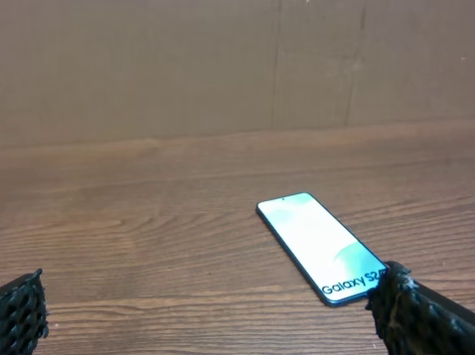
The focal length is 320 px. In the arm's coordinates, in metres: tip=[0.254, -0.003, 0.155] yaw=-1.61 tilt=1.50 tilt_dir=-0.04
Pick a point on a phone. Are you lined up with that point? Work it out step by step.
Phone: at (340, 266)
Spot straight below the gripper: below the image
Offset right in the image ≈ 0.130 m
Offset up in the image ≈ 0.159 m
Image right, in the arm's axes = (cos(yaw), sin(yaw)) = (cos(-1.61), sin(-1.61)) = (-0.039, -0.999)
Image up, in the arm's axes = (-sin(yaw), cos(yaw)) = (0.999, -0.039)
Move = offset right × image right + offset up × image up = 0.130 × (-0.039, -0.999) + 0.159 × (0.999, -0.039) = (0.154, -0.136) m
New position = tip + move = (0.254, -0.003) + (0.154, -0.136) = (0.408, -0.139) m
Distance to move = √(0.154² + (-0.136)²) = 0.205 m
Lined up (within 0.02 m)? 0.205 ≥ 0.02, so no
